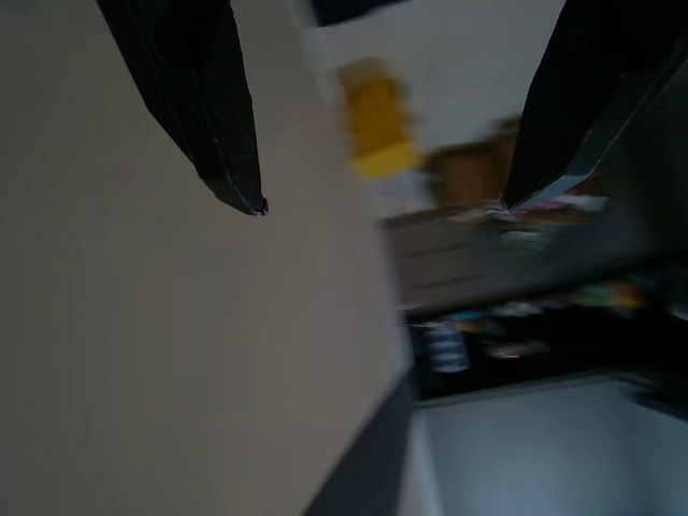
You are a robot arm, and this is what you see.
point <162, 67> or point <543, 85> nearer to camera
point <162, 67>
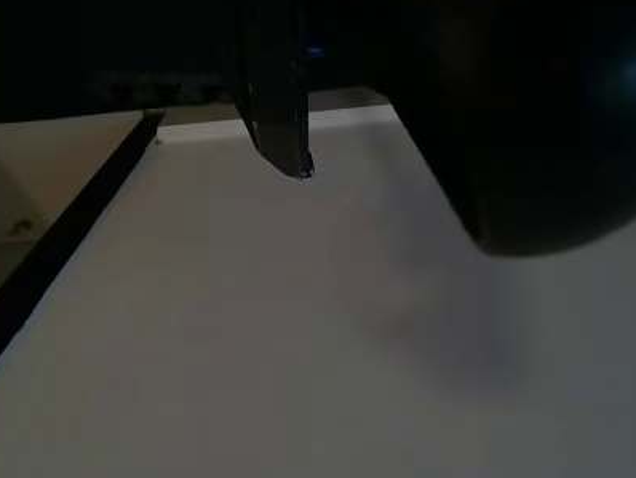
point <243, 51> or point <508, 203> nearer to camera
point <243, 51>
